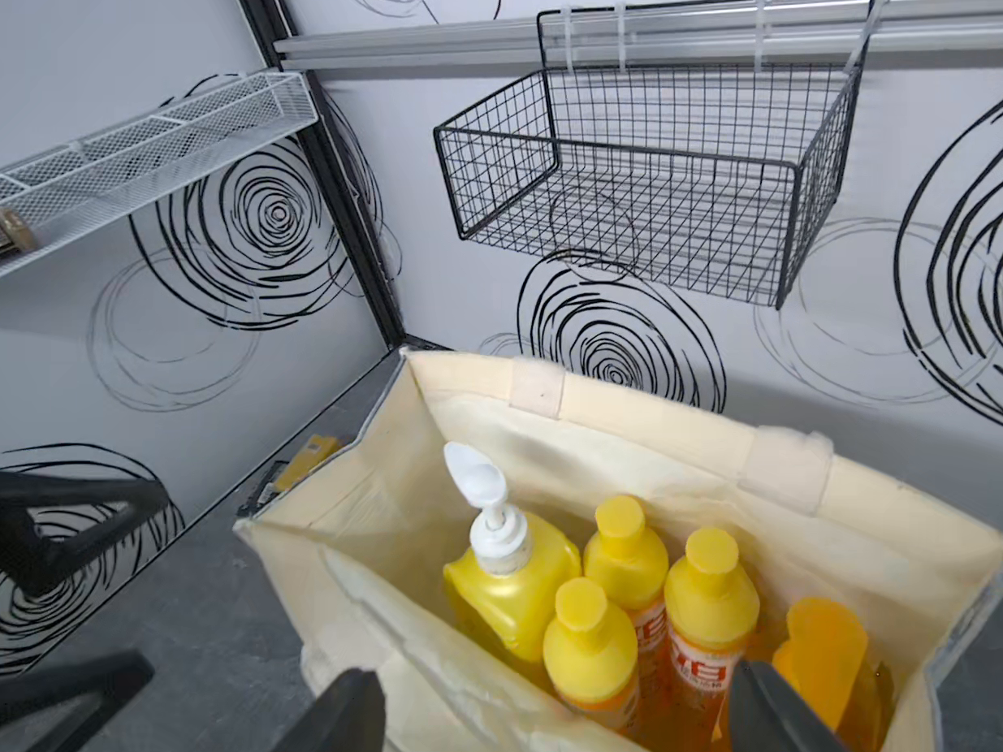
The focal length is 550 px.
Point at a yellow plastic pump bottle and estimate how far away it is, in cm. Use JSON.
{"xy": [519, 561], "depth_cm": 31.8}
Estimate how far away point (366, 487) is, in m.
0.361
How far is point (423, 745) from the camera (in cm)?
24.7
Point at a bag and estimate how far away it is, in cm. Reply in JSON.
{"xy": [844, 534], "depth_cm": 26.0}
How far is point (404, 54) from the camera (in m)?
0.578
